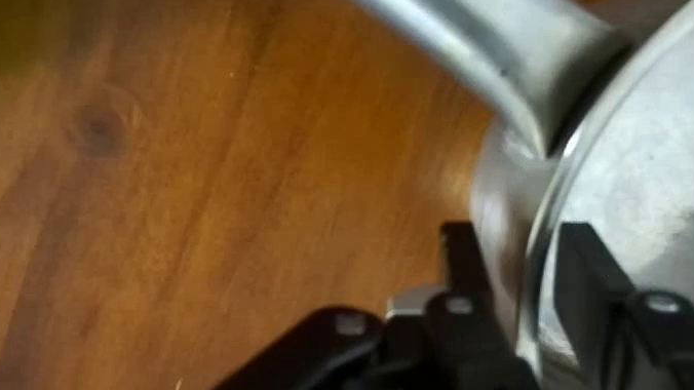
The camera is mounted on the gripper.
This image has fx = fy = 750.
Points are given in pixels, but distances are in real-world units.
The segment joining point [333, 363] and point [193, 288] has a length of twelve centimetres.
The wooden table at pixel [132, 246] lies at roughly twenty-two centimetres from the camera.
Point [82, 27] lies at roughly twenty centimetres from the camera.
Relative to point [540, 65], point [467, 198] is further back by eight centimetres.
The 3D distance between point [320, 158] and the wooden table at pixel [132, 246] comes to six centimetres.
